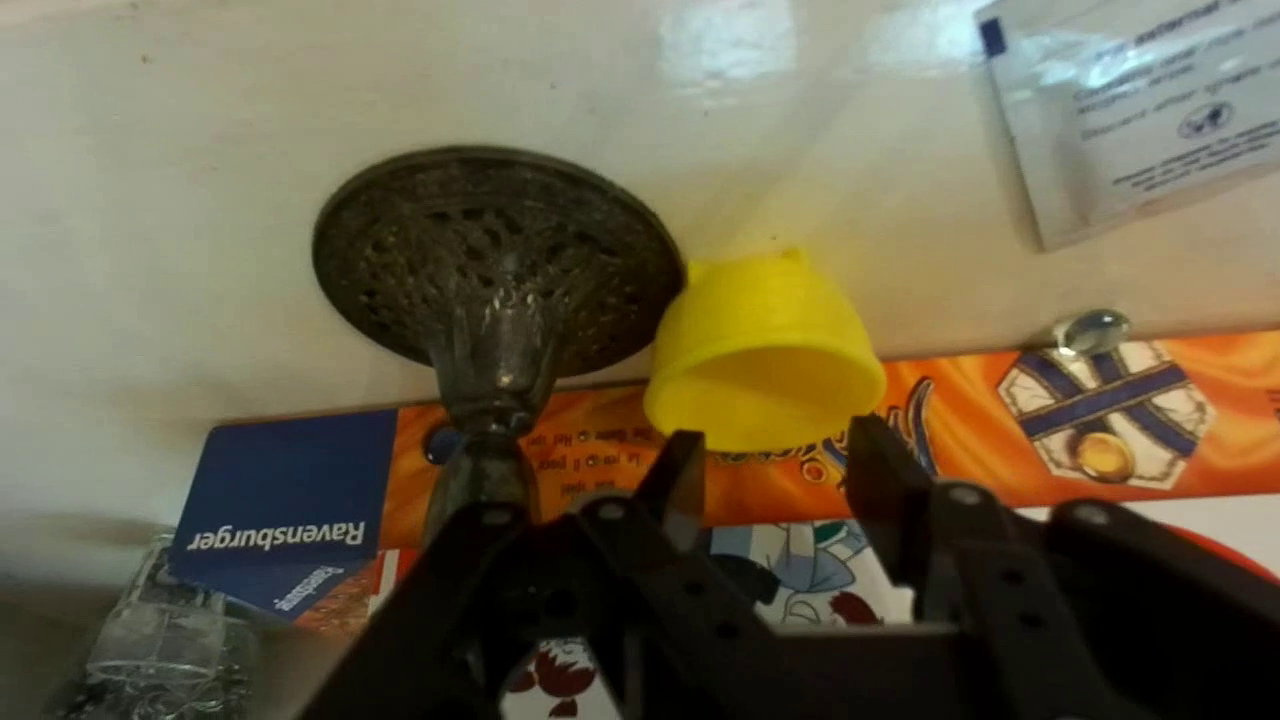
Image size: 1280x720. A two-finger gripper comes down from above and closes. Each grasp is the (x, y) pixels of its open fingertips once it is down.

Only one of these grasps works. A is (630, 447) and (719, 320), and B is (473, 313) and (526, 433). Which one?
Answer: B

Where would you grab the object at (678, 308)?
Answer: [[641, 383], [737, 193]]

